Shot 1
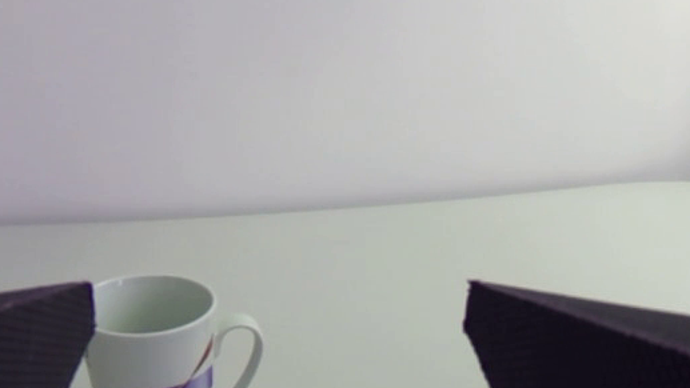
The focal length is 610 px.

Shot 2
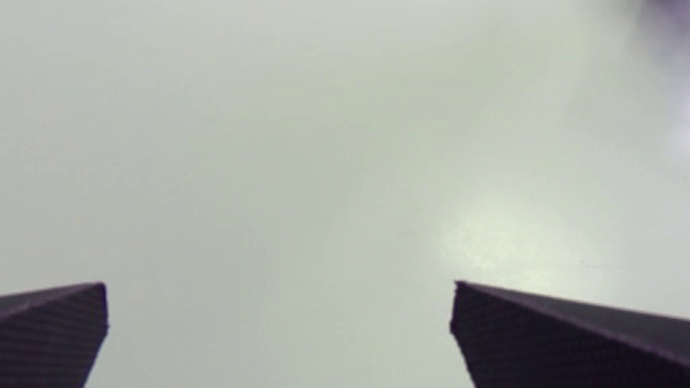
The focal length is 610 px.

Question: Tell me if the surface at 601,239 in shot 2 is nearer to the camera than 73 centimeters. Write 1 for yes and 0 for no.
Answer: 1

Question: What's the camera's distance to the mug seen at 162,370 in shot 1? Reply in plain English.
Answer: 29.4 centimeters or so.

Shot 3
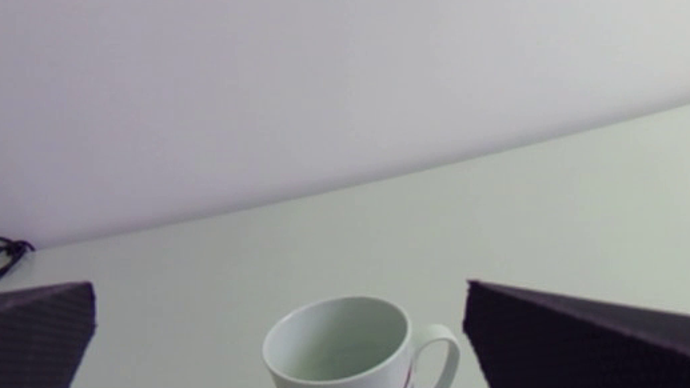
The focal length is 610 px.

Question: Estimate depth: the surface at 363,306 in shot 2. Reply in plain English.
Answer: 27.9 centimeters or so.

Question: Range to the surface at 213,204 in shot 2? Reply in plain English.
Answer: That's 30.8 centimeters.

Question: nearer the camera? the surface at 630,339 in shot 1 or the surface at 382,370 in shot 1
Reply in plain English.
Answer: Should be the surface at 630,339 in shot 1.

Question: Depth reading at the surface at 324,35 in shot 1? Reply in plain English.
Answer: Estimated at 77.4 centimeters.

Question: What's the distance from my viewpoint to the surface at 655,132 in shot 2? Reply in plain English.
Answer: I'd estimate 36.3 centimeters.

